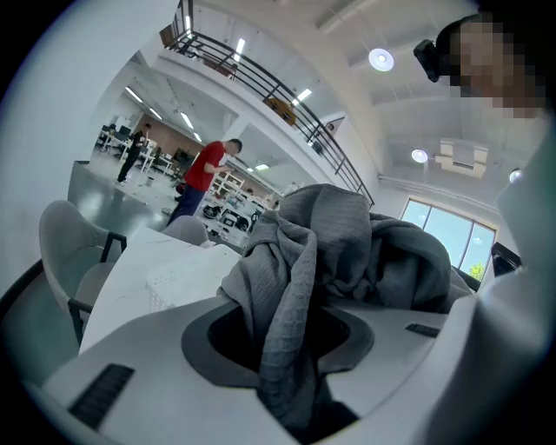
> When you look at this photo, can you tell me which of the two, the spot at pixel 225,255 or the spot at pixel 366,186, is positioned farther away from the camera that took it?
the spot at pixel 366,186
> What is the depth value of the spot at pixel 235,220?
roughly 287 centimeters
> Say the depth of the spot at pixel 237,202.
roughly 272 centimeters
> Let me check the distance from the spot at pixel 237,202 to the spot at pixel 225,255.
roughly 235 centimeters
